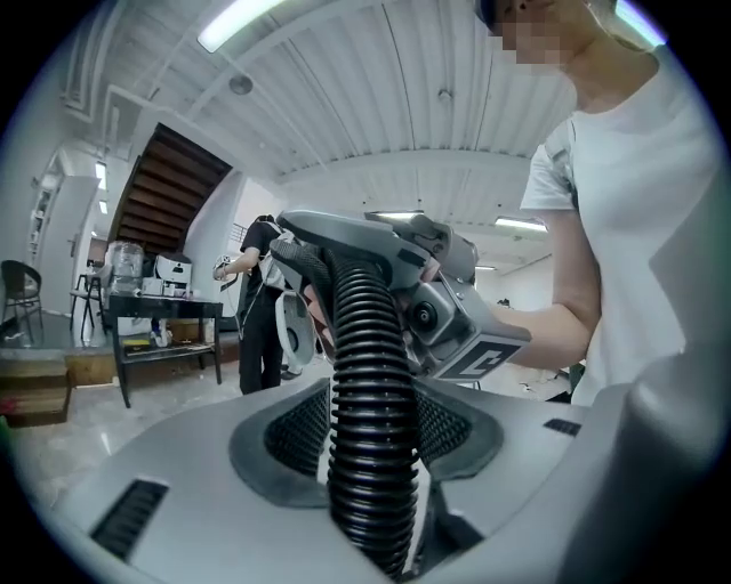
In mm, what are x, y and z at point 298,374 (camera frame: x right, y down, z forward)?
(-815, 994, 1984)

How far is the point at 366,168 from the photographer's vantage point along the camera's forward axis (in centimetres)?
192.8

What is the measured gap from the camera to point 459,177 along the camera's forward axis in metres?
1.966

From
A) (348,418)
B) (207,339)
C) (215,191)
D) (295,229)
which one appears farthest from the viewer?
(215,191)

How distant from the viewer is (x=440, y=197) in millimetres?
2549

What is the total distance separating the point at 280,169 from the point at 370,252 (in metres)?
3.120

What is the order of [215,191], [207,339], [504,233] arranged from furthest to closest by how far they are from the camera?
[504,233] → [215,191] → [207,339]

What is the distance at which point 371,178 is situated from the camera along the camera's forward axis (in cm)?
233.5

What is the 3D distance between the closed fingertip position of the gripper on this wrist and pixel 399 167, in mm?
2422

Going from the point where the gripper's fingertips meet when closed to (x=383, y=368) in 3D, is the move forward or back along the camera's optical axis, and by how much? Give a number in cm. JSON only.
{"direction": "back", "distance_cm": 3.1}

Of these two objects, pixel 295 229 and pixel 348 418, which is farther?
pixel 295 229

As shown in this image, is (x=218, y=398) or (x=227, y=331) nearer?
(x=218, y=398)

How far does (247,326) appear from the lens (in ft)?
3.128

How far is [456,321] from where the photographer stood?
92 millimetres

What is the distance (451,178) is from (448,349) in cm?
284.3

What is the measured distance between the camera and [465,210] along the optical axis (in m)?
2.749

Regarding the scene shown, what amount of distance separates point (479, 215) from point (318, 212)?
3.782m

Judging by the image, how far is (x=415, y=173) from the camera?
2.106m

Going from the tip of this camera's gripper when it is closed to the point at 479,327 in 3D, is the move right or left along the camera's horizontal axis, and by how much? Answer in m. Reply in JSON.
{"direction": "right", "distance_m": 0.055}

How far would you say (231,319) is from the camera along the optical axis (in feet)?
7.530

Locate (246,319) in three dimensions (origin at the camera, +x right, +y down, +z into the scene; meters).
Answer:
(-0.736, 0.153, 0.957)

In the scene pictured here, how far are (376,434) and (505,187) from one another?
3201mm

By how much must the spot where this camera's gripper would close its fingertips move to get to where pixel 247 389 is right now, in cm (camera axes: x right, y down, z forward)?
(-78.6, 57.7, 83.5)

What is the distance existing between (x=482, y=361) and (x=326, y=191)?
3.352 m

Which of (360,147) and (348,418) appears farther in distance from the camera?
(360,147)

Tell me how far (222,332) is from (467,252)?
120.55 inches

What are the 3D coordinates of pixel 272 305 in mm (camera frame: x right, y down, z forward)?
(-577, 61, 1019)
